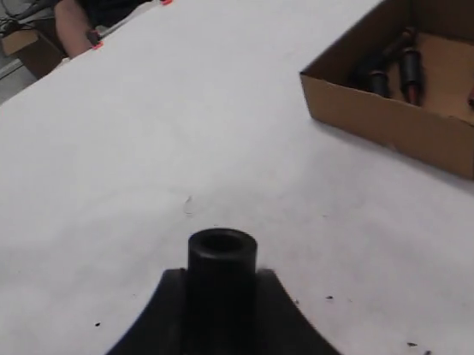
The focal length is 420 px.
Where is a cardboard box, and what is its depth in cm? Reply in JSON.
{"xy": [441, 133], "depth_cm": 27.6}
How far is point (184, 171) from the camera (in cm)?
39.3
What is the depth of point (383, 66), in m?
0.39
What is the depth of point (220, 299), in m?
0.10
